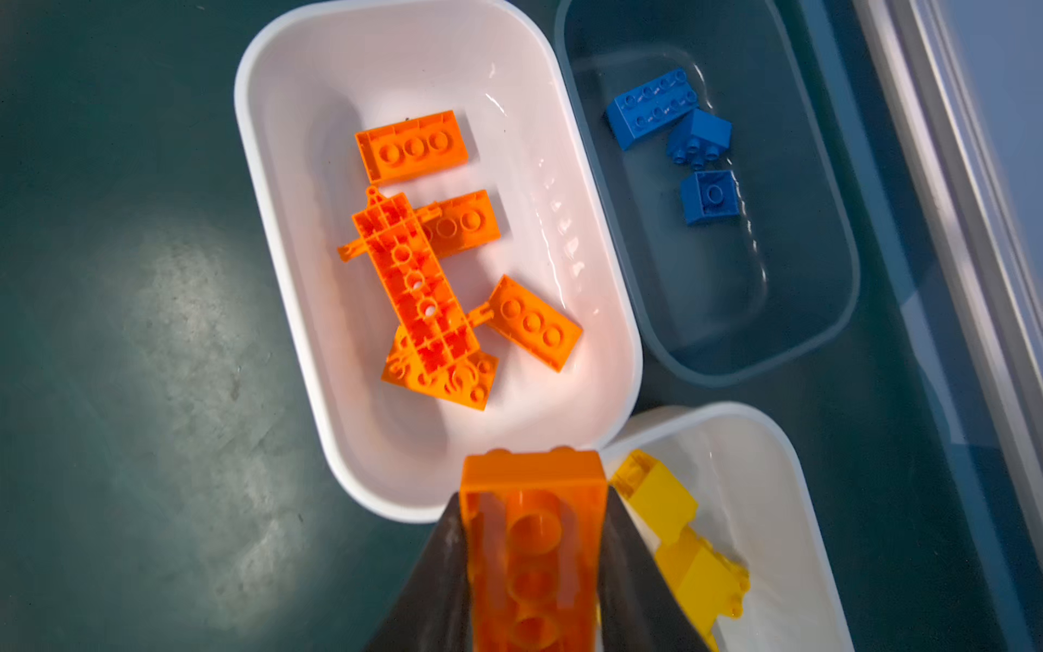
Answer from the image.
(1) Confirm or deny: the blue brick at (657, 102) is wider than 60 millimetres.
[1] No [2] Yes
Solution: [1] No
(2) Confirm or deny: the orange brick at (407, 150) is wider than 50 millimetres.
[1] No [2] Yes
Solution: [1] No
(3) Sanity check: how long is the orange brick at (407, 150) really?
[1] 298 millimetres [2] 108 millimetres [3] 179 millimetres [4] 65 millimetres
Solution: [4] 65 millimetres
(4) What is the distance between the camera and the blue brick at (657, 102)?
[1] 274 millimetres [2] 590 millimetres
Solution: [1] 274 millimetres
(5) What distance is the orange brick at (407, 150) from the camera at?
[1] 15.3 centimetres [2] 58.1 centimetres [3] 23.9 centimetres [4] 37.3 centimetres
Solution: [3] 23.9 centimetres
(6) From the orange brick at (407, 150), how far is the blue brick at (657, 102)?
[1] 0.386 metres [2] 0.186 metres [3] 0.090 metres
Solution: [2] 0.186 metres
